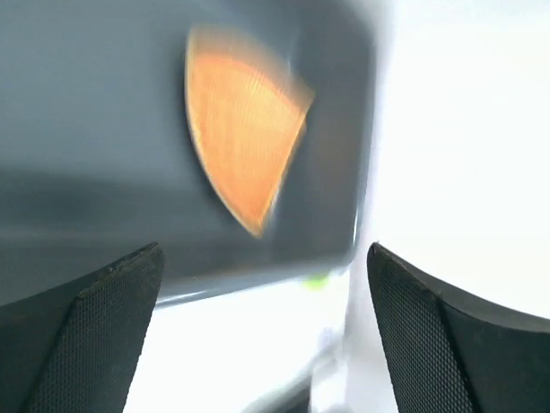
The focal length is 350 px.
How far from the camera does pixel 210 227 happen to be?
48.8 cm

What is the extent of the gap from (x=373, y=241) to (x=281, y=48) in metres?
0.519

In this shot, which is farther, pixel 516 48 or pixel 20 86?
pixel 516 48

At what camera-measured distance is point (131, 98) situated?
384mm

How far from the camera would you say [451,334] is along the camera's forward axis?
0.075 m

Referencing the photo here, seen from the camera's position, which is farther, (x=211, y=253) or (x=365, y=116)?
(x=365, y=116)

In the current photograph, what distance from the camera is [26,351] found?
0.068 m

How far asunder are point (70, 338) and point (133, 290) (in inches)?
1.38

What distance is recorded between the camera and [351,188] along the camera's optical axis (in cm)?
54.5

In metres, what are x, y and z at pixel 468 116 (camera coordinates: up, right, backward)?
(0.195, 0.420, -0.754)

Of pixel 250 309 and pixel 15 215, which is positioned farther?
pixel 250 309

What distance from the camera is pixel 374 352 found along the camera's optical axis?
844 mm

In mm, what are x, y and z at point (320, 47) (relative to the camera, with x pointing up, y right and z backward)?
(238, 69, -525)

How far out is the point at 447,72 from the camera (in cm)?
77.8

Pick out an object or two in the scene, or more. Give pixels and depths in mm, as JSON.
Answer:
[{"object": "bin", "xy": [98, 97], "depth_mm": 355}, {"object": "orange plate", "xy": [241, 124], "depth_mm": 501}]

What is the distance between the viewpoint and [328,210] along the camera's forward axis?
1.839ft

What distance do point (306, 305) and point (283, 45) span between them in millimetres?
483

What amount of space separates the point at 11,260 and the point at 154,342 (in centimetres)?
19.2
